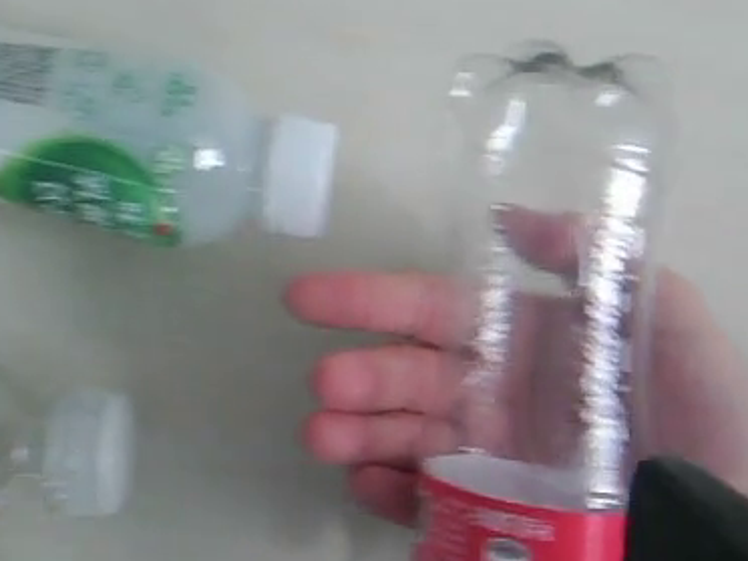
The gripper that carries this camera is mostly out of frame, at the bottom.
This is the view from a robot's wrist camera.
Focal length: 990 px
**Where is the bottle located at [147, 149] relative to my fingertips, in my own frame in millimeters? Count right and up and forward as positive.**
[-43, 3, 186]

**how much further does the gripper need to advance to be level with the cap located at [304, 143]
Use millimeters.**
209

